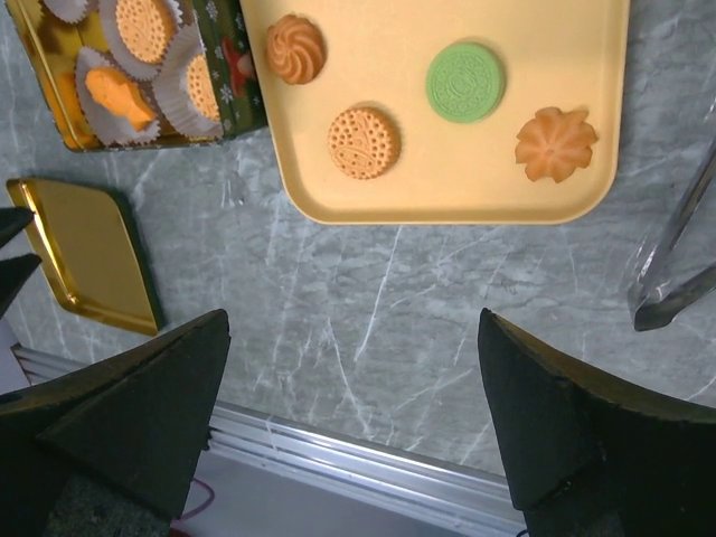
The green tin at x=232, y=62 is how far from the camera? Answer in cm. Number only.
28.0
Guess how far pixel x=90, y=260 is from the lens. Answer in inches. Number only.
19.8
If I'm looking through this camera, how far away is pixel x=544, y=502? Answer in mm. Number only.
92
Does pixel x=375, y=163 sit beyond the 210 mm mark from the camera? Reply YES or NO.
YES
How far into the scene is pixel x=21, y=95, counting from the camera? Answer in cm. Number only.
42.4
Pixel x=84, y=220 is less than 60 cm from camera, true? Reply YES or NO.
YES
